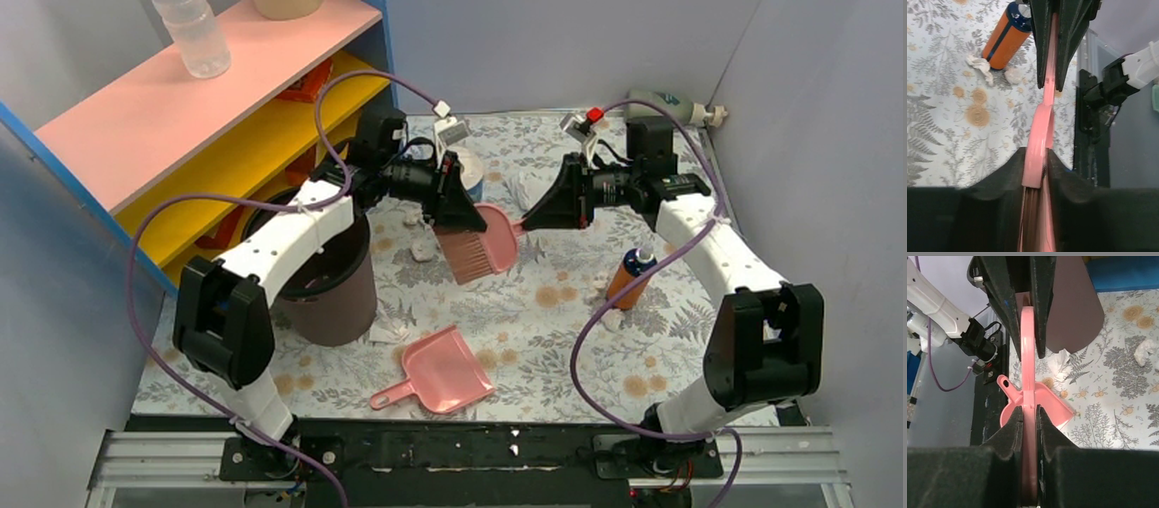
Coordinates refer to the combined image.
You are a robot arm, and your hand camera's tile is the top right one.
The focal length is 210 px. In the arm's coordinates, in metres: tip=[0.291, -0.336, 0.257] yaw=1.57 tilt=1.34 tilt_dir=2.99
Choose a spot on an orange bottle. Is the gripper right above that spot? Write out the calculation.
Orange bottle: pixel (1002, 39)
Where the gripper would land: (959, 189)
Offset right in the picture ~ 0.013 m
Offset up in the picture ~ 0.244 m
Picture right, in the arm's axes = (cos(yaw), sin(yaw)) = (cos(1.57), sin(1.57)) = (0.001, 1.000)
Picture up, in the arm's axes = (-sin(yaw), cos(yaw)) = (-1.000, 0.001)
Move = offset right * picture right + offset up * picture up = 0.013 * (0.001, 1.000) + 0.244 * (-1.000, 0.001) = (-0.244, 0.013) m
Goal = tip + move = (0.291, -0.336) + (-0.244, 0.013) = (0.047, -0.323) m
Distance to move = sqrt((-0.244)**2 + 0.013**2) = 0.244 m
Lined up (within 0.02 m)? 0.244 >= 0.02, so no
